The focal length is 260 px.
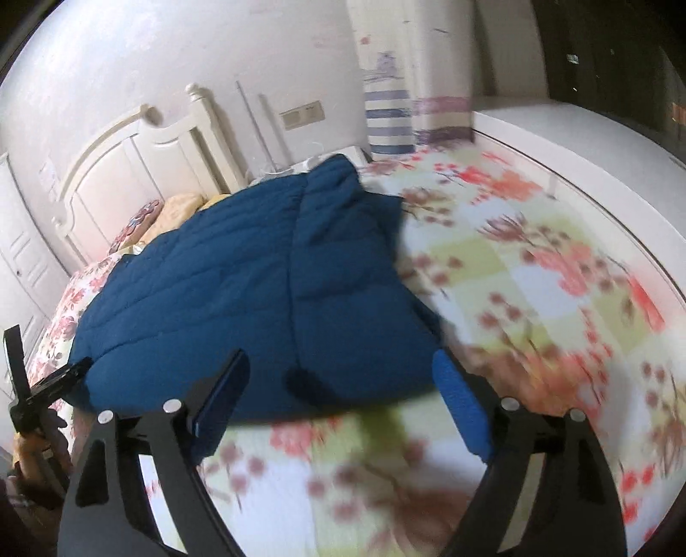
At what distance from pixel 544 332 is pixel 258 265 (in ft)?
0.700

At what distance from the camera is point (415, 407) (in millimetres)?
142

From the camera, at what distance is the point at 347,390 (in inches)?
5.22

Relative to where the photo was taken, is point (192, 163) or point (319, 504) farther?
point (192, 163)

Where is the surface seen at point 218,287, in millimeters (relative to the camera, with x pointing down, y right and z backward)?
(4, -93, -184)

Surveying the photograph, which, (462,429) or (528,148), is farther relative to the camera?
(528,148)

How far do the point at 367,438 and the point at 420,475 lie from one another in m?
0.039

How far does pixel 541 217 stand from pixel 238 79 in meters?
1.166

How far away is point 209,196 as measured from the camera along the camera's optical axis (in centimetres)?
111.2

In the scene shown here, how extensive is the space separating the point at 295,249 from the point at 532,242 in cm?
21.7

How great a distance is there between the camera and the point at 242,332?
15.6 centimetres

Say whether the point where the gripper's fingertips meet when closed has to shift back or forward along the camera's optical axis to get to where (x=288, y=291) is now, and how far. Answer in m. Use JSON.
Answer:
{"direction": "forward", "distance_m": 0.038}

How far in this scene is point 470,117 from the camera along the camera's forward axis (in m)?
0.368

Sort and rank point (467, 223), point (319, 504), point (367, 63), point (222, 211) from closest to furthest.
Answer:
point (319, 504)
point (467, 223)
point (222, 211)
point (367, 63)

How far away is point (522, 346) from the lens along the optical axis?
0.144 meters

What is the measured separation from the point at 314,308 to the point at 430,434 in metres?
0.102

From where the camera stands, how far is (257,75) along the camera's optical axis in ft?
2.630

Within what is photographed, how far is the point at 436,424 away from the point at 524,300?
0.372 feet

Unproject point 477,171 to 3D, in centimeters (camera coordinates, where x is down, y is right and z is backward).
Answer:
(-16.1, 19.6, -32.3)

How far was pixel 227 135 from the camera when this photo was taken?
3.173 feet

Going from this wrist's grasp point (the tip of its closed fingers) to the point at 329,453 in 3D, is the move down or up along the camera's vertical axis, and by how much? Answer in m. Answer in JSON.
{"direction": "down", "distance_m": 0.066}

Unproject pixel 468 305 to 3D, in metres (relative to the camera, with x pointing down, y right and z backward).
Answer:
(0.017, 0.094, -0.181)

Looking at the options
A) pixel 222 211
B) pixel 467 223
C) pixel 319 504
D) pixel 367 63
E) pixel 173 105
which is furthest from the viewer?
pixel 173 105

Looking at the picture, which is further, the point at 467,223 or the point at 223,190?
the point at 223,190

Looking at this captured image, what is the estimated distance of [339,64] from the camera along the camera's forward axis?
0.799 meters

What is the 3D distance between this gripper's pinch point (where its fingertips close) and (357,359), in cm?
1.0

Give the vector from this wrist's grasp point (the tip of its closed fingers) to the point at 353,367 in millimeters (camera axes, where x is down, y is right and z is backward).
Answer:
(8, 5, -5)
